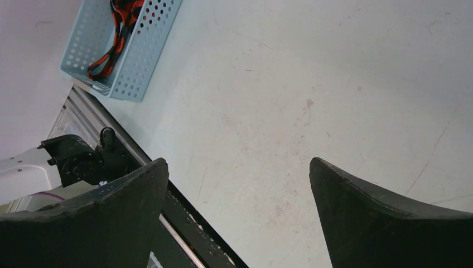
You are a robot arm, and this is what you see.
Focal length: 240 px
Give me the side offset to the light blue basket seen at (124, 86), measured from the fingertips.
left: 22.7 cm
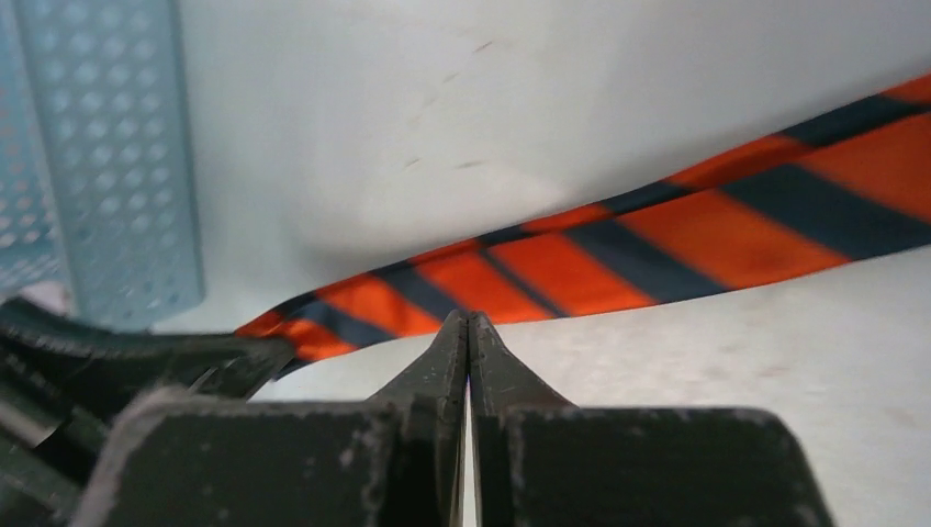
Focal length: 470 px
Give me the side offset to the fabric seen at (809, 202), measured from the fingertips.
right: 10.4 cm
